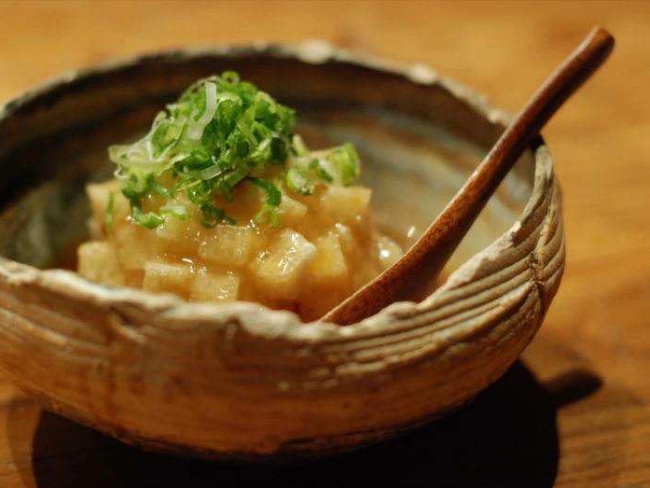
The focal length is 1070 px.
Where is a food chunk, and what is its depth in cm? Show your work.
Location: (283, 265)
Opposite edges: (266, 295), (300, 234)
Span in the image = sqrt((300 - 266)^2 + (295 - 234)^2) = 70 px
True span ≈ 1.6 cm
Depth = focal length * true span / span in the image = 1070 * 1.6 / 70 = 24.5 cm
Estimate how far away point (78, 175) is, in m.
0.31
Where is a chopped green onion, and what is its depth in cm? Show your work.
Location: (223, 153)
Opposite edges: (115, 162), (352, 146)
Span in the image = sqrt((352 - 115)^2 + (162 - 146)^2) = 238 px
True span ≈ 5.9 cm
Depth = focal length * true span / span in the image = 1070 * 5.9 / 238 = 26.5 cm
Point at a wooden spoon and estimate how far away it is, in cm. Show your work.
Location: (475, 189)
Opposite edges: (346, 324), (609, 35)
Span in the image = sqrt((609 - 346)^2 + (324 - 35)^2) = 391 px
True span ≈ 9.4 cm
Depth = focal length * true span / span in the image = 1070 * 9.4 / 391 = 25.7 cm
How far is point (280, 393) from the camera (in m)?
0.20
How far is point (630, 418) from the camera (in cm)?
26.5
